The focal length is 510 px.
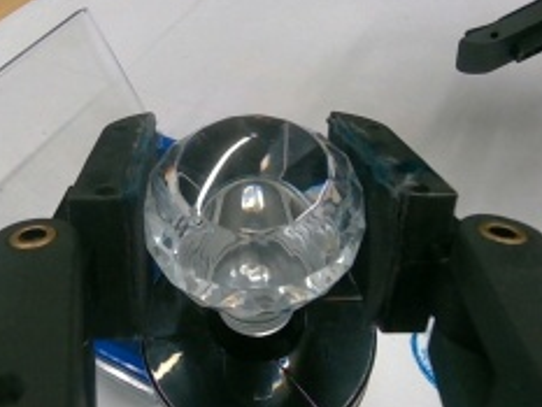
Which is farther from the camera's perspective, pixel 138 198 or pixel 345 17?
pixel 345 17

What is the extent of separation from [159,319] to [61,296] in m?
0.042

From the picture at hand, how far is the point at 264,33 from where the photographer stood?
0.409 metres

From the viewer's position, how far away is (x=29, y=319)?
0.059 m

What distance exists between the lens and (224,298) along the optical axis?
0.083 m

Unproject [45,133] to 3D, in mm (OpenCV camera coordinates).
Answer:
(-116, -36, 247)

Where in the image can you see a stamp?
[254,215]

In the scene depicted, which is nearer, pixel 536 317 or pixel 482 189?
pixel 536 317

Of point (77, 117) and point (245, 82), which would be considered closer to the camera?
point (77, 117)

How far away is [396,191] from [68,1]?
1.491 feet

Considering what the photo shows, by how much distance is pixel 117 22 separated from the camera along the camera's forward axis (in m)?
0.420

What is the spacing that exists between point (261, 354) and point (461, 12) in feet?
1.364

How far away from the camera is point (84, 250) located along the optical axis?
78mm

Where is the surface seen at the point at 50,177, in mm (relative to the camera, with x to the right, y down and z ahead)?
(-116, -13, 254)

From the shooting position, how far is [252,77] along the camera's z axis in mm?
369

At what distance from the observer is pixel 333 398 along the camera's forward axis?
98 mm

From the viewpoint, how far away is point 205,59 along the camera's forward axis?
1.264 feet

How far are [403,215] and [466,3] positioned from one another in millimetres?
425
